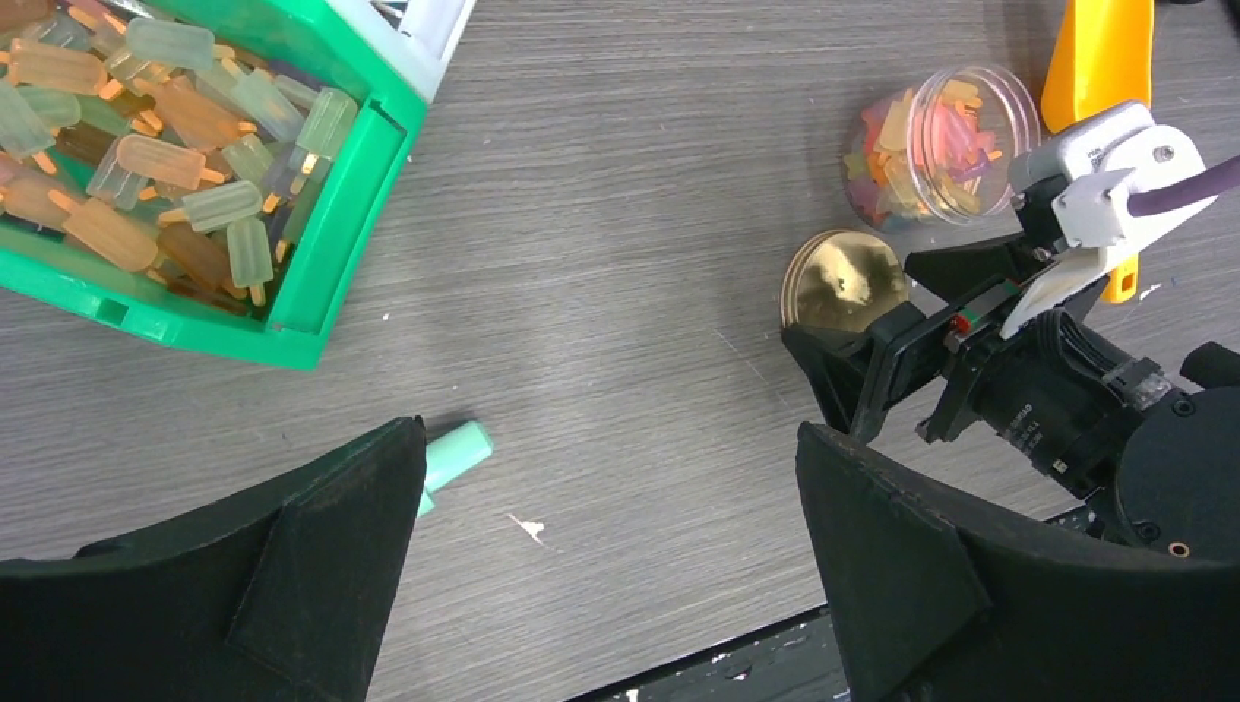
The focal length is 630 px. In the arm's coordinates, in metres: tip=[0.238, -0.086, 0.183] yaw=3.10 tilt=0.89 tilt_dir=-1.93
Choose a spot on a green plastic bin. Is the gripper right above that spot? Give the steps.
Green plastic bin: pixel (329, 35)
Going straight down, the gripper lands at: (490, 378)
Offset right in the picture ≈ -0.065 m
Offset up in the picture ≈ 0.123 m
Picture right, in the arm's axes = (cos(yaw), sin(yaw)) = (cos(3.10), sin(3.10)) = (-0.999, 0.042)
Picture up, in the arm's axes = (-sin(yaw), cos(yaw)) = (-0.042, -0.999)
Move = offset right × picture right + offset up × picture up = -0.065 × (-0.999, 0.042) + 0.123 × (-0.042, -0.999) = (0.060, -0.126) m
Target = tip + move = (0.238, -0.086) + (0.060, -0.126) = (0.298, -0.212) m
Length of the move = √(0.060² + (-0.126)²) = 0.140 m
Lined up (within 0.02 m)? 0.140 ≥ 0.02, so no
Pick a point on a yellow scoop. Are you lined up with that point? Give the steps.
Yellow scoop: pixel (1100, 73)
Going straight down, the gripper lands at: (490, 378)
Offset right in the picture ≈ 0.386 m
Offset up in the picture ≈ 0.187 m
Picture right, in the arm's axes = (cos(yaw), sin(yaw)) = (cos(3.10), sin(3.10)) = (-0.999, 0.042)
Picture up, in the arm's axes = (-sin(yaw), cos(yaw)) = (-0.042, -0.999)
Move = offset right × picture right + offset up × picture up = 0.386 × (-0.999, 0.042) + 0.187 × (-0.042, -0.999) = (-0.393, -0.171) m
Target = tip + move = (0.238, -0.086) + (-0.393, -0.171) = (-0.155, -0.257) m
Length of the move = √((-0.393)² + (-0.171)²) = 0.429 m
Lined up (within 0.02 m)? 0.429 ≥ 0.02, so no
